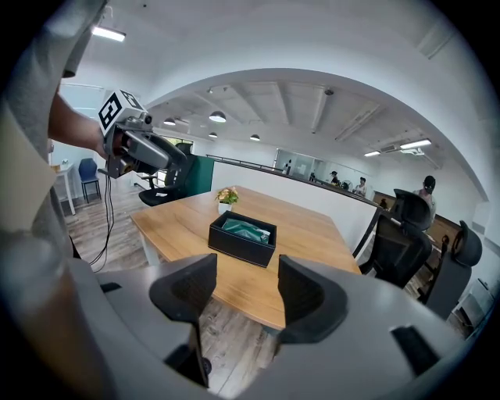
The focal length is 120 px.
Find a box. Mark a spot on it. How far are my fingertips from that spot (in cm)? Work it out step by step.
Where the fingertips would meet: pixel (244, 253), depth: about 10.7 cm
Box: pixel (233, 244), depth: about 34.7 cm
Forward = object depth - fingertip depth = 34.7 - 10.7 = 24.0 cm
Right of the fingertips: about -4.9 cm
Down from the fingertips: about 9.3 cm
Total distance = sqrt(forward^2 + right^2 + down^2) = sqrt(24.0^2 + (-4.9)^2 + 9.3^2) = 26.2 cm
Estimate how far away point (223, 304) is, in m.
0.225
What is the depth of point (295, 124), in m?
5.331
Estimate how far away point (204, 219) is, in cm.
53.5
